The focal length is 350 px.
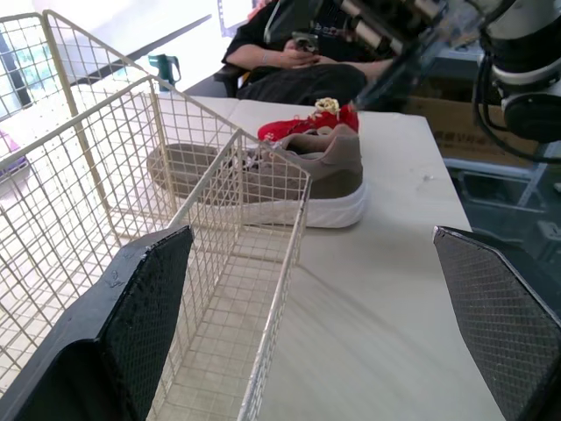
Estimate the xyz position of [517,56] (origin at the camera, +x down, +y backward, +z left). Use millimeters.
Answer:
(-128, -288, -198)

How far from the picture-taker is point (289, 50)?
1038 millimetres

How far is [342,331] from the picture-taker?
302 mm

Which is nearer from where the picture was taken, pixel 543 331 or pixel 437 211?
pixel 543 331

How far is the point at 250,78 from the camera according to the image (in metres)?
1.116

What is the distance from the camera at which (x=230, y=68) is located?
3.772 ft

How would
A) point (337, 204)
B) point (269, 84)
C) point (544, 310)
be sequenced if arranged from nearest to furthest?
point (544, 310) < point (337, 204) < point (269, 84)

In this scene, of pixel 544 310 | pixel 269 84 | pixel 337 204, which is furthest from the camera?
pixel 269 84

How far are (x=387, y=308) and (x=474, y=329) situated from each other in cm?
25.6

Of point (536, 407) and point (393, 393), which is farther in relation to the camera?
point (393, 393)

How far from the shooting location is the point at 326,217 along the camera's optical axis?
39.7 cm

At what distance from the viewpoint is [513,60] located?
0.293m

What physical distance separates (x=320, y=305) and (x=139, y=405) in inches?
10.60

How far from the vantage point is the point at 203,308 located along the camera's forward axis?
31.3cm

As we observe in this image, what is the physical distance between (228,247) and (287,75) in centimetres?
66.0

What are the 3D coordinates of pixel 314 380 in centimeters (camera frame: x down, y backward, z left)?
(13.3, -26.5, -2.5)

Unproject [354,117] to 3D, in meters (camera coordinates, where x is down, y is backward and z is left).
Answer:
(-0.145, -0.547, -0.115)

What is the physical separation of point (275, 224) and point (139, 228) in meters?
0.152

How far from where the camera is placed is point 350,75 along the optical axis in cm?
84.5

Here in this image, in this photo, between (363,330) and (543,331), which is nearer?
(543,331)

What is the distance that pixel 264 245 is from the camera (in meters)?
0.381

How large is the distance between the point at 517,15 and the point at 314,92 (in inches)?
22.40

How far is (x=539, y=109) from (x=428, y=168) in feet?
0.719
